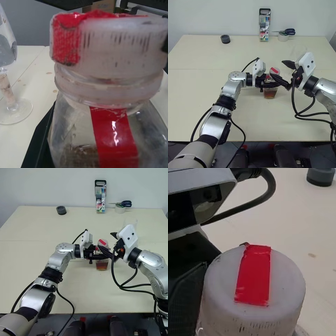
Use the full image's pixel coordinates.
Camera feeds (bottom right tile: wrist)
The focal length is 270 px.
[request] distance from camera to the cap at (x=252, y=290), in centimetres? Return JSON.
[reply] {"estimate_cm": 9.9}
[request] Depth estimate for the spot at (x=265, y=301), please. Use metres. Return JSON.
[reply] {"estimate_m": 0.096}
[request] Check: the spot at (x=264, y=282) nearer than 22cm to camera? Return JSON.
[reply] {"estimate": true}
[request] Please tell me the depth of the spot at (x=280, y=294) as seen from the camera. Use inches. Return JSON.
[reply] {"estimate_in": 3.9}
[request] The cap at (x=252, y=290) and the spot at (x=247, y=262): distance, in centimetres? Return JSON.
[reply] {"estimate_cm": 1.3}
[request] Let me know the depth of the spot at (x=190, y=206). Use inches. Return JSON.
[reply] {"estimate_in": 5.0}
